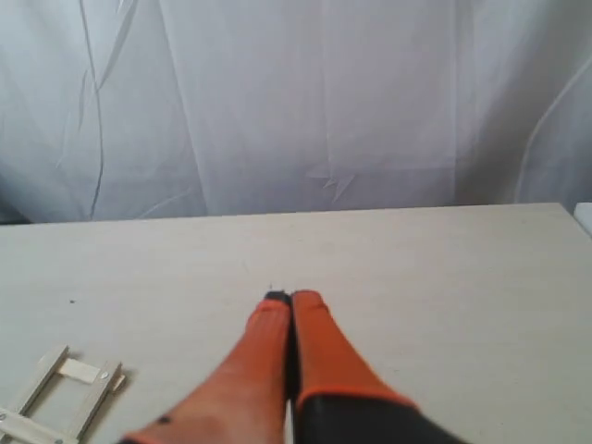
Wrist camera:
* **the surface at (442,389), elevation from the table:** 0.000m
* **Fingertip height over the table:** 0.312m
